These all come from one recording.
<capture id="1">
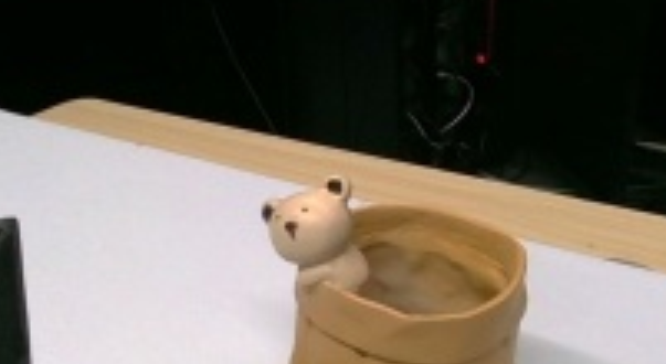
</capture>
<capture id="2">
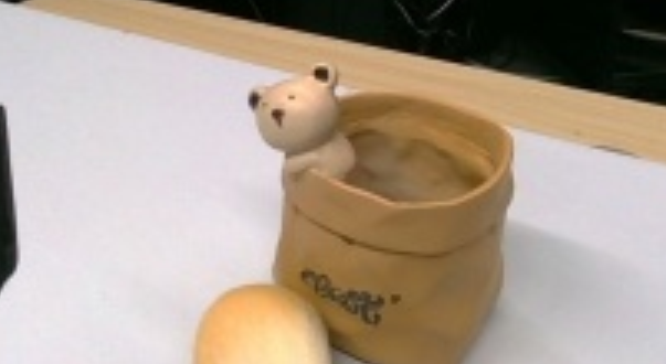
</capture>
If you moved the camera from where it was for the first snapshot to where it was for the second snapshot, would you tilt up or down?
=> down
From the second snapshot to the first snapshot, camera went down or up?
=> up
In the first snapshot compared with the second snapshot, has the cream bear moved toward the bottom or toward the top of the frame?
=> toward the bottom
